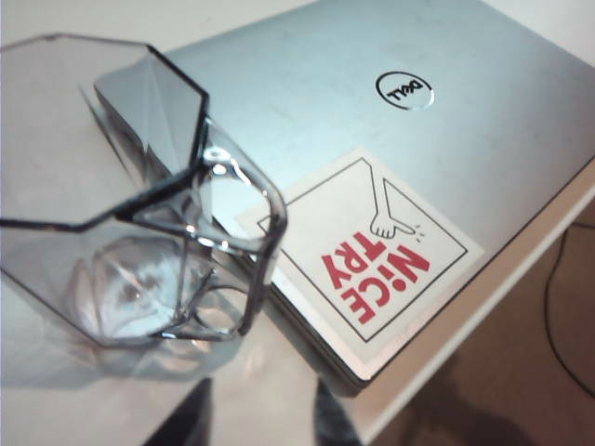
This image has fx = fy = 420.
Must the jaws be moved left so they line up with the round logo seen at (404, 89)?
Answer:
no
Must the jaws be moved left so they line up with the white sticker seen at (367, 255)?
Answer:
no
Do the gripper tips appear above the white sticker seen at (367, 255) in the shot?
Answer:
No.
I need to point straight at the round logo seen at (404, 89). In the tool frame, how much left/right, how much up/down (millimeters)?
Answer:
The alignment correction needed for the round logo seen at (404, 89) in the gripper's own frame is 74 mm to the right and 20 mm up.
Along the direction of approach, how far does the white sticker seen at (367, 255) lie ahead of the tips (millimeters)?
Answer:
About 108 mm, forward only.
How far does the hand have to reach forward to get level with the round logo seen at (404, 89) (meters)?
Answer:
Around 0.230 m to go.
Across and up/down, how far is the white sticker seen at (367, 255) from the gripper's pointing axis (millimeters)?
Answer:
You'd move 39 mm to the right and 34 mm down.
